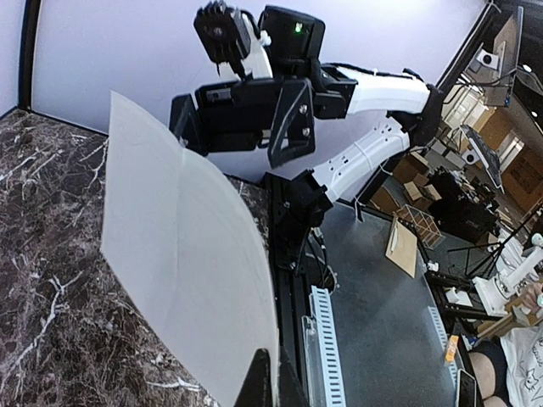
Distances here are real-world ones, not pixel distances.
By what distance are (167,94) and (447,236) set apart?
3.459 meters

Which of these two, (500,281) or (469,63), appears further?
(500,281)

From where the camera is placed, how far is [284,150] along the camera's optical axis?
0.746 feet

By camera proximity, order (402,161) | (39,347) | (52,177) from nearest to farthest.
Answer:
(39,347) < (52,177) < (402,161)

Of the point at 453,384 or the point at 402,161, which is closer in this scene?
the point at 453,384

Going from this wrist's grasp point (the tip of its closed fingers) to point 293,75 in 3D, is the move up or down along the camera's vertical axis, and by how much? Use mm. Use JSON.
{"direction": "up", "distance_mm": 204}

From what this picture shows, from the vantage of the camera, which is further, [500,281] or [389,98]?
[500,281]

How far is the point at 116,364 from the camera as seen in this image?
11.88 inches

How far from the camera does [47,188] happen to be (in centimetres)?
43.6

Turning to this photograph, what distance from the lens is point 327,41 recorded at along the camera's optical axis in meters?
0.560

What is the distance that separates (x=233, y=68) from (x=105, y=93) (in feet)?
1.801

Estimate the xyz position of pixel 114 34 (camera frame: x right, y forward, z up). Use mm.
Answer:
(-343, 525, 389)

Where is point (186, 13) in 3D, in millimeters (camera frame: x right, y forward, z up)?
(-166, 511, 407)

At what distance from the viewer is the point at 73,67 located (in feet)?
1.842

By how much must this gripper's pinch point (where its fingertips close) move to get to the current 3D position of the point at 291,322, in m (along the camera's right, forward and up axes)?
(0.044, 0.376, -0.147)

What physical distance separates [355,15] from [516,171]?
17.803 ft

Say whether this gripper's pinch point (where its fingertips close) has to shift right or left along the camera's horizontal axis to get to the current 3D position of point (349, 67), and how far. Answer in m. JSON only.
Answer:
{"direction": "right", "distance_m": 0.124}

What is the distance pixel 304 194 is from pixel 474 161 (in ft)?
1.924

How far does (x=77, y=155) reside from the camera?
0.525 m

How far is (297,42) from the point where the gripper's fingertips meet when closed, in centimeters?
30.0

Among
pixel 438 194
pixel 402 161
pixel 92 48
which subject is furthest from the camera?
pixel 402 161

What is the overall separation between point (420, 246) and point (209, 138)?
0.829m

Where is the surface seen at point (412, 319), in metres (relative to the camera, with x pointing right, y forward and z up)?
(0.352, 0.594, -0.272)

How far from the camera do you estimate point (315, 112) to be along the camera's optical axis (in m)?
0.345

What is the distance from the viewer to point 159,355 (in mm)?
339

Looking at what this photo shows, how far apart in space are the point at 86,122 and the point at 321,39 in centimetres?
65.3

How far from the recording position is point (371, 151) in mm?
496
